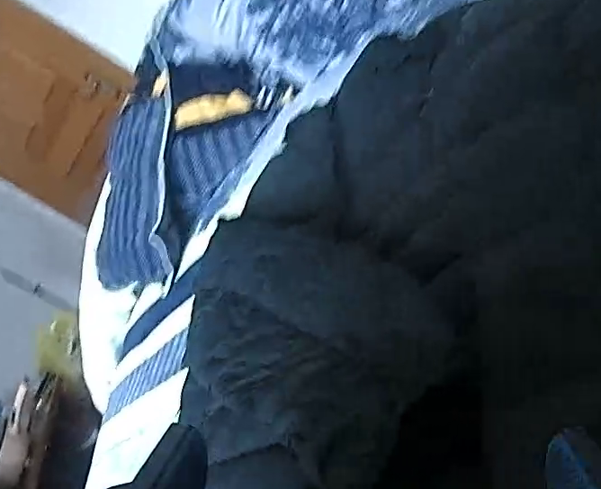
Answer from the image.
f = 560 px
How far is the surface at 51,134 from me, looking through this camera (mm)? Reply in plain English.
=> The camera sees the surface at 51,134 at a depth of 2449 millimeters.
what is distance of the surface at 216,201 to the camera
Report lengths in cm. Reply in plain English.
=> Measured from the camera, the surface at 216,201 is 106 centimeters away.
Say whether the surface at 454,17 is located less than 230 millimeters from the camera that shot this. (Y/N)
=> N.
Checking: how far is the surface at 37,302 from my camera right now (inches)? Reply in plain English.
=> The camera sees the surface at 37,302 at a depth of 100 inches.
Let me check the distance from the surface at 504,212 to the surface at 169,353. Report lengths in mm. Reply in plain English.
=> Measured in 3D, the distance from the surface at 504,212 to the surface at 169,353 is 690 millimeters.
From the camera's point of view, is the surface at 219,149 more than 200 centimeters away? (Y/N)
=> N.
